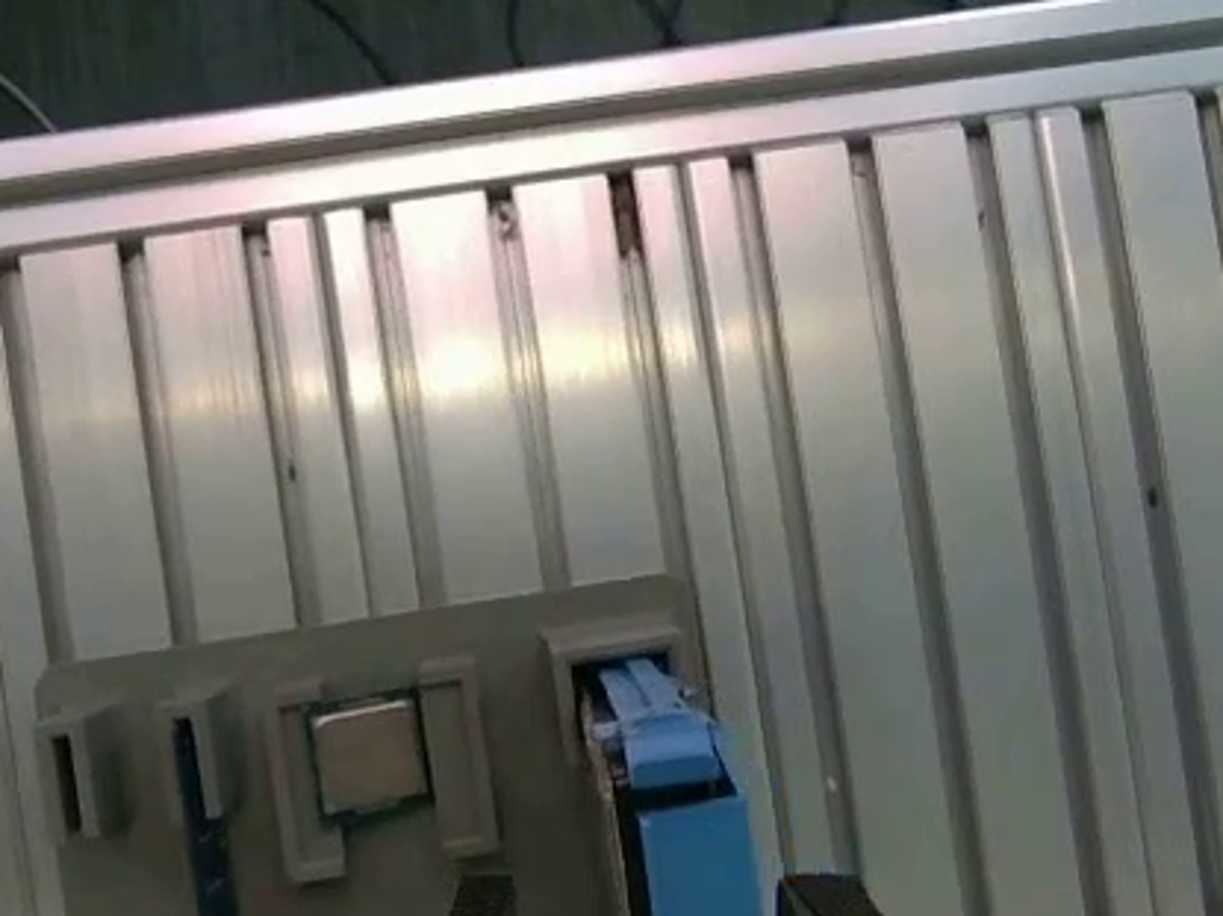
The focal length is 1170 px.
Input: For a 0.67 in opening, is the small silver chip narrow enough?
Output: no
